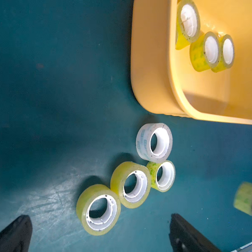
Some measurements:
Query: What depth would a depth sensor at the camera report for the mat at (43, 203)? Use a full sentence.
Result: From the viewpoint of this photo, the mat at (43, 203) is 11.6 cm away.
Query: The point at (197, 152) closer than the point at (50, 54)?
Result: no
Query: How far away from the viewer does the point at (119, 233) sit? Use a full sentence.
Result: From where the picture was taken, the point at (119, 233) is about 17.0 cm away.
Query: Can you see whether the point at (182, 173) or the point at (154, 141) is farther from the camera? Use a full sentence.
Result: Of the two, the point at (182, 173) and the point at (154, 141), the farther is the point at (182, 173).
